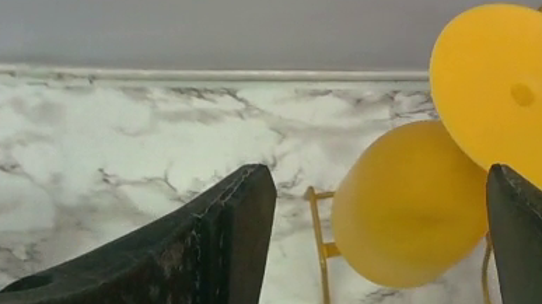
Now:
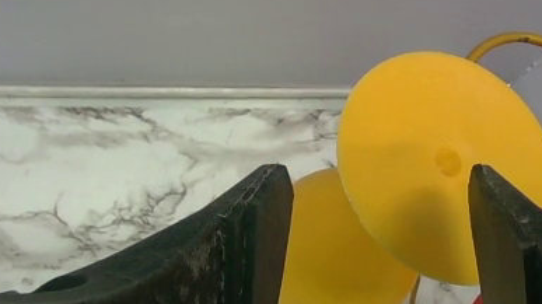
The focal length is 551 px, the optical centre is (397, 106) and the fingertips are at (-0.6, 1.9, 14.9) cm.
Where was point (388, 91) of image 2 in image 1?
[467, 38]
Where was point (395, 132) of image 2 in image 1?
[475, 70]
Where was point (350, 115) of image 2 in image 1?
[435, 59]
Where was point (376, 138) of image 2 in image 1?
[459, 74]
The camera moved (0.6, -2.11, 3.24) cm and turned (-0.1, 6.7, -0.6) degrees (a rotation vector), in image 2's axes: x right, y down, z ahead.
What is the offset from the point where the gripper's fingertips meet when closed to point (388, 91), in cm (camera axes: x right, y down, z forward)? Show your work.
In image 1: (467, 38)
Lens distortion: small
Without the rotation = (467, 38) rotated by (0.1, -6.7, 0.6) degrees = (403, 38)
Disparity in y = 38 - 91 = -53 px
Pixels from centre = 38 - 106 = -68 px
Depth = (focal length · move down - pixels from centre · move ahead) / disparity = (551 · (-2.11) - (-68) · 3.24) / (-53) = (-1162.61 - (-220.32)) / (-53) = -942.29 / (-53) = 17.8 cm
Right of the camera = (x - centre x) · depth / focal length = (388 - 397) · 17.8 / 551 = -0.3 cm
Down from the camera = (y - centre y) · depth / focal length = (91 - 106) · 17.8 / 551 = -0.5 cm
From the fingertips = (right, down, depth) - fingertips = (-0.3, -0.5, 17.8) - (-0.6, 1.9, 14.9) = (0.3, -2.4, 2.9) cm
Would the fingertips close on that exact spot? no
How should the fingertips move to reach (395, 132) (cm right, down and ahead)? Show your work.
In image 1: (475, 70)
Lens distortion: small
Without the rotation = (475, 70) rotated by (0.1, -6.7, 0.6) degrees = (410, 70)
Disparity in y = 70 - 132 = -62 px
Pixels from centre = 70 - 106 = -36 px
Depth = (focal length · move down - pixels from centre · move ahead) / disparity = (551 · (-2.11) - (-36) · 3.24) / (-62) = (-1162.61 - (-116.64)) / (-62) = -1045.97 / (-62) = 16.9 cm
Right of the camera = (x - centre x) · depth / focal length = (395 - 397) · 16.9 / 551 = -0.1 cm
Down from the camera = (y - centre y) · depth / focal length = (132 - 106) · 16.9 / 551 = 0.8 cm
From the fingertips = (right, down, depth) - fingertips = (-0.1, 0.8, 16.9) - (-0.6, 1.9, 14.9) = (0.5, -1.1, 2.0) cm
Would the fingertips close on that exact spot? no
